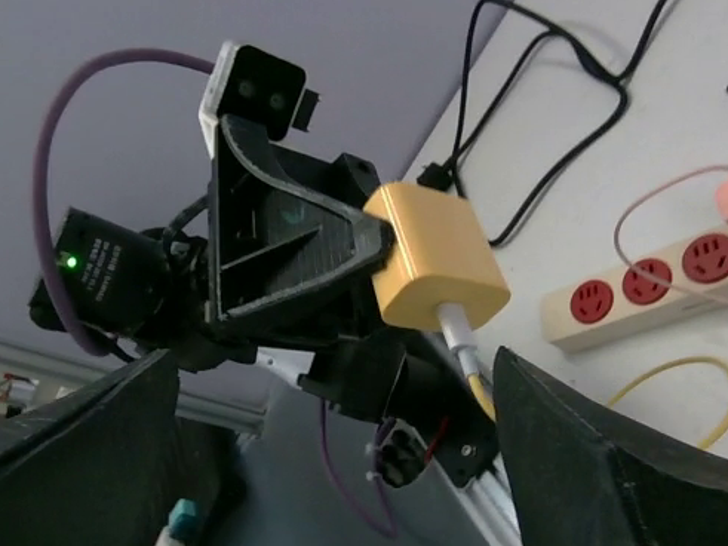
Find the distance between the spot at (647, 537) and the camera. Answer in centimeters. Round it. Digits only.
7
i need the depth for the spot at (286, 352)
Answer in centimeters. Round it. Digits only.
52
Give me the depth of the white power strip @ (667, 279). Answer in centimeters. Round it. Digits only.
42
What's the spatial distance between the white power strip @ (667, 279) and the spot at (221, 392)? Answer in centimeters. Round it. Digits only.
62
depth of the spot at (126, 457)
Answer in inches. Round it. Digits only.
5
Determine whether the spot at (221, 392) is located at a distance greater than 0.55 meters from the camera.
Yes.
